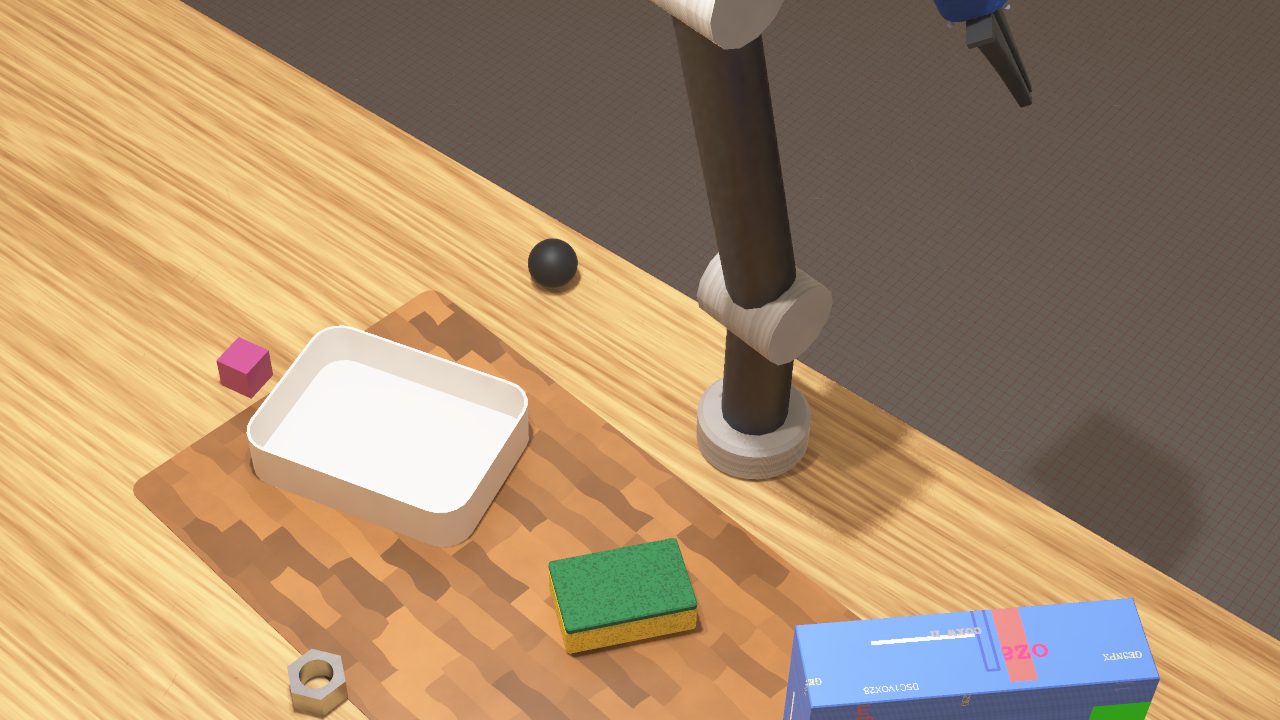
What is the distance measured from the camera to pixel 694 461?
1.565 metres

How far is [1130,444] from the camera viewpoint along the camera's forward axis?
8.242 ft

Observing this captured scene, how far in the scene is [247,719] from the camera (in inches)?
55.09

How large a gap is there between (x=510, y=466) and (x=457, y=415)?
7.1 cm

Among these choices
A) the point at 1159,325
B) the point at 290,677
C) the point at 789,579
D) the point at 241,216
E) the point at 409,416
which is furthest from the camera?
the point at 1159,325

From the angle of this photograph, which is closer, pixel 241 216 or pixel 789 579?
pixel 789 579

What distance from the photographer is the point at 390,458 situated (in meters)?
1.557

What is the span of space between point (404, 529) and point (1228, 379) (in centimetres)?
144.9

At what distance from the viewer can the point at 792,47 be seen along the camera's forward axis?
9.976 feet

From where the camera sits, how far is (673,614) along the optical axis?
4.706 feet

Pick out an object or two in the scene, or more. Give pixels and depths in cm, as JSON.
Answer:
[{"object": "tray", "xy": [390, 435], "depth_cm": 157.3}, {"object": "ball", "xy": [552, 263], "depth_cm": 166.0}]

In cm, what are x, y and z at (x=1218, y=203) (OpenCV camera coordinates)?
(82.8, -22.4, 281.8)

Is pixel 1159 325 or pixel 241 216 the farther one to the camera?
pixel 1159 325

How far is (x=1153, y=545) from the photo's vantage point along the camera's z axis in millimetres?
2404

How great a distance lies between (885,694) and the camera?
108.7cm

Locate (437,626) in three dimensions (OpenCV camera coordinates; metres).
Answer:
(-0.150, 0.197, 1.454)

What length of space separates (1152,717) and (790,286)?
404 millimetres

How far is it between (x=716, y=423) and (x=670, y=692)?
0.760ft
